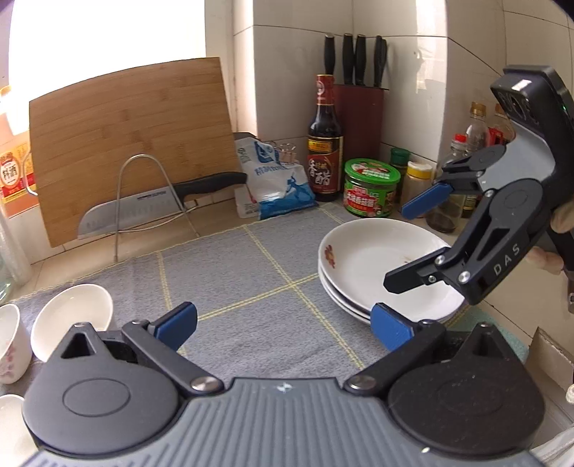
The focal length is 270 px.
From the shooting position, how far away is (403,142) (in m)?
0.49

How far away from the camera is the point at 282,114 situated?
508 millimetres

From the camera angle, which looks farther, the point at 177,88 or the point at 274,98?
the point at 274,98

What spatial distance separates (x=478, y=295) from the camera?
0.362ft

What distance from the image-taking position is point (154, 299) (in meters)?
0.30

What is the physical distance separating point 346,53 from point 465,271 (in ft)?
1.74

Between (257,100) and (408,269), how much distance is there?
1.456 feet

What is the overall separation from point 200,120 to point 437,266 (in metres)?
0.41

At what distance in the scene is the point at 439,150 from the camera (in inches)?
16.51

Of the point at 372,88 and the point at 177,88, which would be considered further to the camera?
the point at 372,88

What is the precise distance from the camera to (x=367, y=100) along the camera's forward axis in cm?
45.3

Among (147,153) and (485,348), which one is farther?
(147,153)

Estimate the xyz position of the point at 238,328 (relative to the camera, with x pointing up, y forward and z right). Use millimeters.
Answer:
(-93, 270, -48)

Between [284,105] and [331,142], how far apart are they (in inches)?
5.46

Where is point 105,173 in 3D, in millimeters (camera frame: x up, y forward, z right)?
(102, 336, -274)

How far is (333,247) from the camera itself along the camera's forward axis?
326 millimetres

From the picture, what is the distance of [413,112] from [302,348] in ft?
1.54

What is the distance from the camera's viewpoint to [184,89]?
0.38 meters

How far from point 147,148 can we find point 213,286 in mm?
242

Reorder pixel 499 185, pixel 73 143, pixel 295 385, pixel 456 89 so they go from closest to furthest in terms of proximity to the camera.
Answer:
pixel 295 385
pixel 499 185
pixel 73 143
pixel 456 89

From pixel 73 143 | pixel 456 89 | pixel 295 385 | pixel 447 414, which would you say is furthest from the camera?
pixel 456 89

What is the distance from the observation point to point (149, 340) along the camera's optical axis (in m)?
0.08

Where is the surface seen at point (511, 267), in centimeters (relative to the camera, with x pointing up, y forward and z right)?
(-1.4, 10.4, 12.2)
